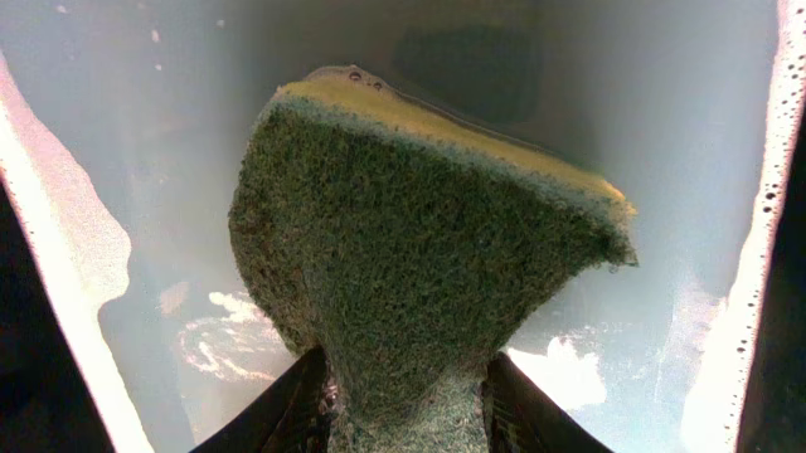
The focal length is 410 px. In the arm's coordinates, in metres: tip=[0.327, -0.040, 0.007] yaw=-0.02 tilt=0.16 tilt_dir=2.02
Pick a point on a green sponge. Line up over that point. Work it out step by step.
Green sponge: pixel (416, 228)
Where the gripper would land: (402, 372)
Gap right in the picture ≈ 0.003 m
Gap up in the picture ≈ 0.039 m
Picture right, in the arm's axes = (cos(yaw), sin(yaw)) = (cos(-0.02), sin(-0.02)) = (1.000, -0.020)
Picture up, in the arm's axes = (-sin(yaw), cos(yaw)) = (0.020, 1.000)
Move = gap right * picture right + gap up * picture up = 0.003 * (1.000, -0.020) + 0.039 * (0.020, 1.000) = (0.004, 0.039) m
Target = tip + move = (0.327, -0.040) + (0.004, 0.039) = (0.331, -0.001) m
Length of the move = sqrt(0.004^2 + 0.039^2) = 0.039 m
Already lined up (within 0.02 m)? 0.039 >= 0.02, so no
